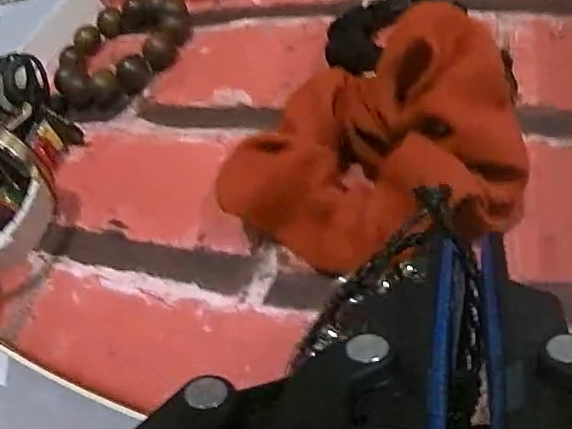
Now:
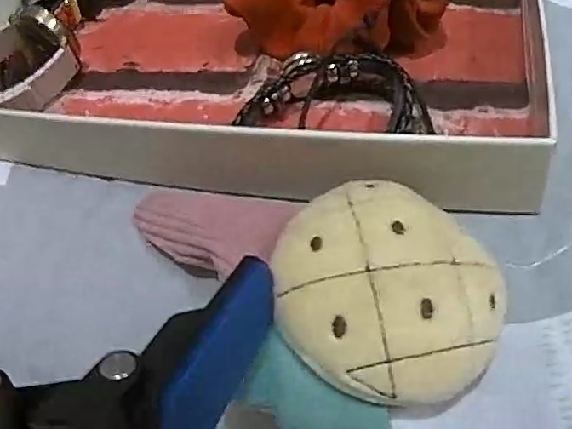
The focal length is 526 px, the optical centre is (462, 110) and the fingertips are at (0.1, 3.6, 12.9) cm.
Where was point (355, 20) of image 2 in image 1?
[400, 223]
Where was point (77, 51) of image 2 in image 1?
[57, 196]
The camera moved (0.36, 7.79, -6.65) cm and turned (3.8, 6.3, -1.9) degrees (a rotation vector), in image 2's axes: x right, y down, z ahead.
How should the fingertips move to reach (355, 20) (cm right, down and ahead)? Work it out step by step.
Match in image 1: (400, 223)
Lens distortion: small
With the camera's turn undone = (400, 223) rotated by (-3.8, -6.3, 1.9) degrees = (334, 260)
Disparity in y = 260 - 20 = 240 px
Pixels from centre = 260 - 110 = 150 px
Depth = (focal length × move down - pixels from centre × move ahead) / disparity = (526 × 7.79 - 150 × (-6.65)) / 240 = (4097.54 - (-997.5)) / 240 = 5095.04 / 240 = 21.2 cm
Right of the camera = (x - centre x) × depth / focal length = (355 - 462) × 21.2 / 526 = -4.3 cm
Down from the camera = (y - centre y) × depth / focal length = (20 - 110) × 21.2 / 526 = -3.6 cm
Offset = (right, down, depth) - fingertips = (-4.3, -3.6, 21.2) - (0.1, 3.6, 12.9) = (-4.4, -7.2, 8.3) cm
Between the fingers? no
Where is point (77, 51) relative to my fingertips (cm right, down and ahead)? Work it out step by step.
Match in image 1: (57, 196)
Lens distortion: too large to triangulate
Estimated depth ≈ 21.6 cm
Right of the camera ≈ -19.8 cm
Down from the camera ≈ -3.0 cm
Offset = (right, down, depth) - fingertips = (-19.8, -3.0, 21.6) - (0.1, 3.6, 12.9) = (-19.9, -6.6, 8.7) cm
Between the fingers? no
